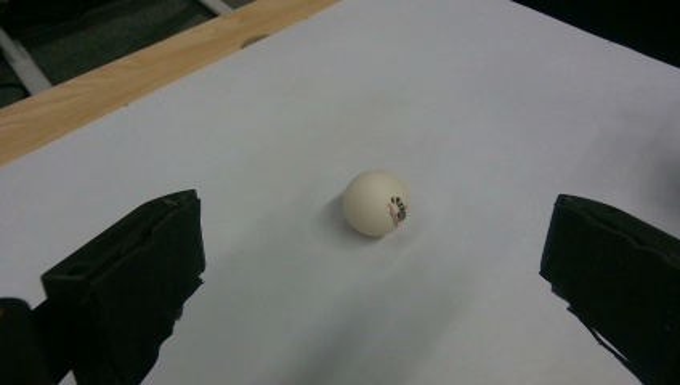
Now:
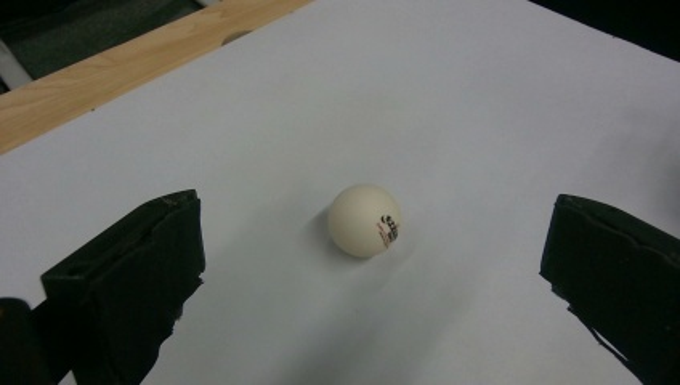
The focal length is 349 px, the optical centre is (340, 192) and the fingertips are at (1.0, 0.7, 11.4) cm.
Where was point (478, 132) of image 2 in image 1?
[480, 130]
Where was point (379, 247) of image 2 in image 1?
[389, 226]
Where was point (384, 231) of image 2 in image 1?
[393, 211]
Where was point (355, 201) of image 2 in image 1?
[367, 183]
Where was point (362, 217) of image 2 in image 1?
[374, 198]
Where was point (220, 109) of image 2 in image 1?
[240, 107]
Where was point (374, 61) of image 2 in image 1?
[383, 64]
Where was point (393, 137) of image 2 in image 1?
[401, 132]
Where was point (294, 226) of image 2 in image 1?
[306, 214]
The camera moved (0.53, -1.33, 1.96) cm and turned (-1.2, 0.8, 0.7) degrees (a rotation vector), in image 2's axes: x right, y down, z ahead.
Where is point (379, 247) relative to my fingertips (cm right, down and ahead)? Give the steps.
In image 1: (389, 226)
Lens distortion: small
With the camera's turn undone = (389, 226) rotated by (1.2, -0.8, -0.7) degrees = (384, 218)
Shift in y = 218 - 247 = -29 px
Pixels from centre = 218 - 192 = 26 px
Depth = (focal length * move down - pixels from centre * move ahead) / shift = (349 * (-1.33) - 26 * 1.96) / (-29) = (-464.17 - 50.96) / (-29) = -515.13 / (-29) = 17.8 cm
Right of the camera = (x - centre x) * depth / focal length = (379 - 340) * 17.8 / 349 = 2.0 cm
Down from the camera = (y - centre y) * depth / focal length = (247 - 192) * 17.8 / 349 = 2.8 cm
Offset = (right, down, depth) - fingertips = (2.0, 2.8, 17.8) - (1.0, 0.7, 11.4) = (1.0, 2.1, 6.4) cm
Between the fingers? no
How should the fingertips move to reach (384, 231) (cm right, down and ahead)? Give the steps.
In image 1: (393, 211)
Lens distortion: small
With the camera's turn undone = (393, 211) rotated by (1.2, -0.8, -0.7) degrees = (388, 203)
Shift in y = 203 - 231 = -28 px
Pixels from centre = 203 - 192 = 11 px
Depth = (focal length * move down - pixels from centre * move ahead) / shift = (349 * (-1.33) - 11 * 1.96) / (-28) = (-464.17 - 21.56) / (-28) = -485.73 / (-28) = 17.3 cm
Right of the camera = (x - centre x) * depth / focal length = (384 - 340) * 17.3 / 349 = 2.2 cm
Down from the camera = (y - centre y) * depth / focal length = (231 - 192) * 17.3 / 349 = 1.9 cm
Offset = (right, down, depth) - fingertips = (2.2, 1.9, 17.3) - (1.0, 0.7, 11.4) = (1.2, 1.2, 5.9) cm
Between the fingers? no
